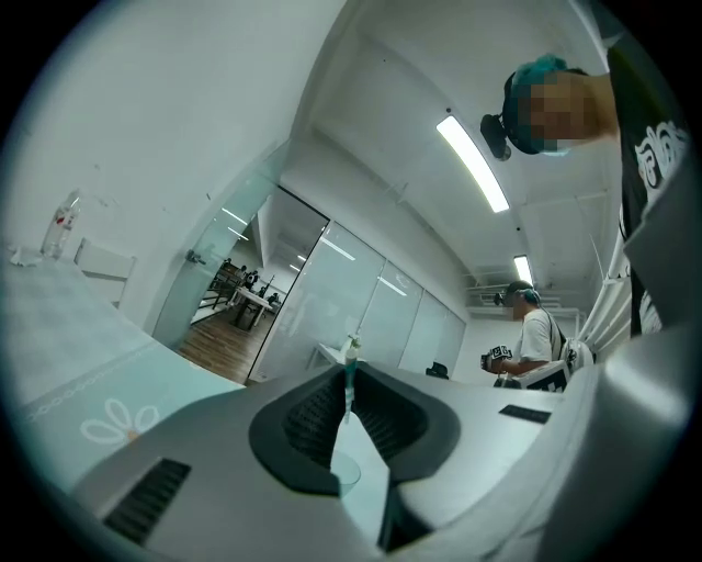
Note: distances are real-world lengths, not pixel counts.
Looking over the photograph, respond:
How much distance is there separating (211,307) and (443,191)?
16.239 ft

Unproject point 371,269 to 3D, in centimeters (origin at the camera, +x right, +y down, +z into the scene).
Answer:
(31.8, -15.2, 253.3)

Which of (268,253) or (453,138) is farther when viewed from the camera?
(268,253)

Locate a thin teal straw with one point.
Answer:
[347, 396]

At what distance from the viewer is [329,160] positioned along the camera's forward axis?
2.276m

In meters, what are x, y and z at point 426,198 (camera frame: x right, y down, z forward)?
(1.247, -1.344, 2.447)

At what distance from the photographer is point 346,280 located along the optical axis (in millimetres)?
2312

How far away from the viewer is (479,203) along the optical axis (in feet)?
6.683

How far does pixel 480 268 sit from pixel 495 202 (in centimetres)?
244.5

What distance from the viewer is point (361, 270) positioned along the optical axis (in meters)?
2.446

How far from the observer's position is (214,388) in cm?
31.7

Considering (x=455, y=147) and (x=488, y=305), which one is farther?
(x=488, y=305)

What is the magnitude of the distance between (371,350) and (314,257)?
1.629m

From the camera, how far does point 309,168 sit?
2130 millimetres

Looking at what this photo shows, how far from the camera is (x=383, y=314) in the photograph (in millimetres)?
2585

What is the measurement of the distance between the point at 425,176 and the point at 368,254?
4.847ft

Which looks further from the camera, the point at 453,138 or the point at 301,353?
the point at 301,353

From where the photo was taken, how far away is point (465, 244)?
2.919 metres
